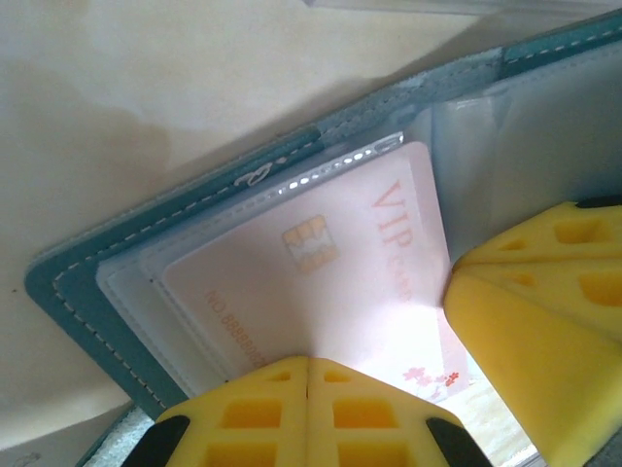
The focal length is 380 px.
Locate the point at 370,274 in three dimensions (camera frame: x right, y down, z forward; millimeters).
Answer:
(15, 8, 85)

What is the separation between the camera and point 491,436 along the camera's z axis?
0.660 feet

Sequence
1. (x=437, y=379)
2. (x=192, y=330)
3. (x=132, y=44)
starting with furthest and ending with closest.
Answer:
(x=437, y=379) → (x=192, y=330) → (x=132, y=44)

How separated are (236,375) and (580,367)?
6.6 cm

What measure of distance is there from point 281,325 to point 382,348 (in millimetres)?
30

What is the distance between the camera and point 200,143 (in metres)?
0.067

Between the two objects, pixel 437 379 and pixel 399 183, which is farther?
pixel 437 379

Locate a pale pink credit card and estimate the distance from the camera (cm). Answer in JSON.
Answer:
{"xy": [340, 282], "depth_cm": 8.3}

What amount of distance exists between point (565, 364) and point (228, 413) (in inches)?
2.39

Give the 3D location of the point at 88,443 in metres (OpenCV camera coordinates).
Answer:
(-0.049, 0.047, 0.086)

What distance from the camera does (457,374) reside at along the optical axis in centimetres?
11.5

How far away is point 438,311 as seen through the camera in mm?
98

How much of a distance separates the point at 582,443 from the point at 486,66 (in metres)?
0.073

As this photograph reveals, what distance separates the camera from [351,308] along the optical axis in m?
0.087

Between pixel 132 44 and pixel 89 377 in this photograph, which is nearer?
pixel 132 44

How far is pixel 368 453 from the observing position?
6.0 centimetres

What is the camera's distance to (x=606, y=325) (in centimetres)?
6.0

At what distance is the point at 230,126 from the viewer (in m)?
0.068
